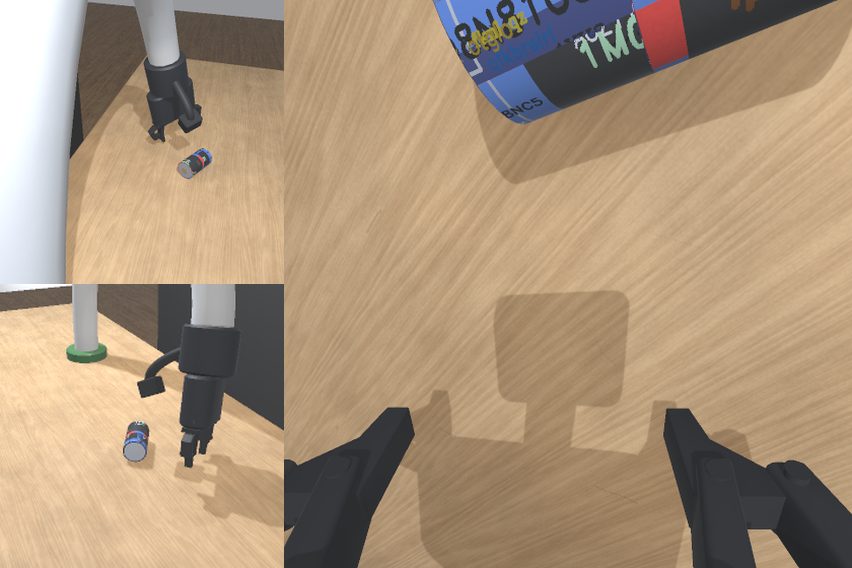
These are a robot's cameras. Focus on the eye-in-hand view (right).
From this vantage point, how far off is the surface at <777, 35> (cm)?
I'd estimate 6.6 centimeters.
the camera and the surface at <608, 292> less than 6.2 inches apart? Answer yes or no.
yes
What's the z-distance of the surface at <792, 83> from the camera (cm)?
Depth: 6.8 centimeters.
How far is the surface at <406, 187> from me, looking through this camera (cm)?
10.2 centimeters or so.
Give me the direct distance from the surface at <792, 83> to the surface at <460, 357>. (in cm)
Somewhere around 11.1 centimeters.
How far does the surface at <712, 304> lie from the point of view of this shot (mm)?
I'd say 89 millimeters.
